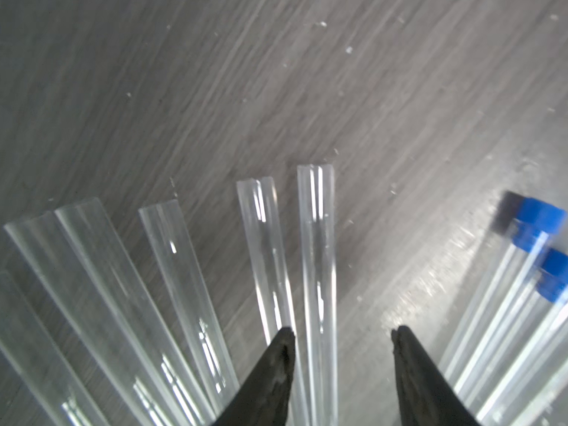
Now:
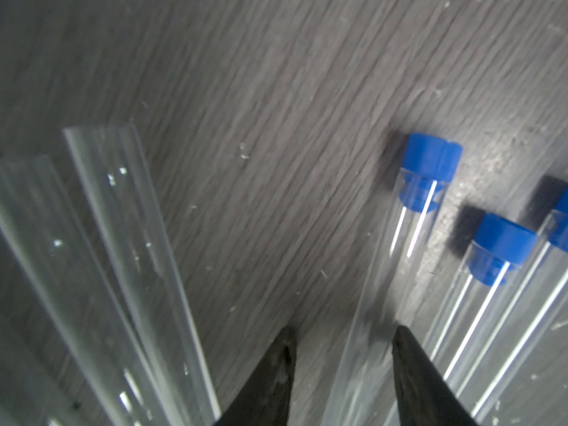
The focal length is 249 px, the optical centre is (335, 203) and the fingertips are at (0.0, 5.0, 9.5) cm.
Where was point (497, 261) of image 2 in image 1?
[561, 284]
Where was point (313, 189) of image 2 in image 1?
[437, 220]
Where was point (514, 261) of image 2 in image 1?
out of view
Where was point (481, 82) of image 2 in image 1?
out of view
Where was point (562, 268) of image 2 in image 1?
out of view
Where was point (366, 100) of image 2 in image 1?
[486, 164]
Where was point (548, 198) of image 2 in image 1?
out of view
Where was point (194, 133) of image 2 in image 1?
[363, 172]
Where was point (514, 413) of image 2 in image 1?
[561, 418]
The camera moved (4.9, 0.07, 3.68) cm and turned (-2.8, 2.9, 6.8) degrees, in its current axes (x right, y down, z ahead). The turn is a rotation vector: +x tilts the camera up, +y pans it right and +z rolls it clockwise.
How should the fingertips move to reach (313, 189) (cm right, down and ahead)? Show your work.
Match in image 1: (437, 220)
Lens distortion: small
Corrected for the turn = (437, 220) rotated by (2.8, -2.9, -6.8) degrees = (423, 196)
Parallax in x = 423 - 313 = 110 px
Pixels from centre = 423 - 335 = 88 px
Depth = (focal length * move right - pixels from centre * move ahead) / parallax = (249 * 4.9 - 88 * 3.68) / 110 = (1220.1 - 323.84) / 110 = 896.26 / 110 = 8.1 cm
Right of the camera = (x - centre x) * depth / focal length = (313 - 335) * 8.1 / 249 = -0.7 cm
Down from the camera = (y - centre y) * depth / focal length = (189 - 203) * 8.1 / 249 = -0.5 cm
Offset = (right, down, depth) - fingertips = (-0.7, -0.5, 8.1) - (0.0, 5.0, 9.5) = (-0.7, -5.5, -1.4) cm
Is that point where the fingertips would close? no
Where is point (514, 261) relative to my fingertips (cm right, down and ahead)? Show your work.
Match in image 1: out of view, so can't triangulate
Estimated depth: about 7.7 cm
Right of the camera = (x - centre x) * depth / focal length = (514 - 335) * 7.7 / 249 = 5.5 cm
Down from the camera = (y - centre y) * depth / focal length = (261 - 203) * 7.7 / 249 = 1.8 cm
Offset = (right, down, depth) - fingertips = (5.5, 1.8, 7.7) - (0.0, 5.0, 9.5) = (5.5, -3.2, -1.8) cm
Is that point where the fingertips would close? no
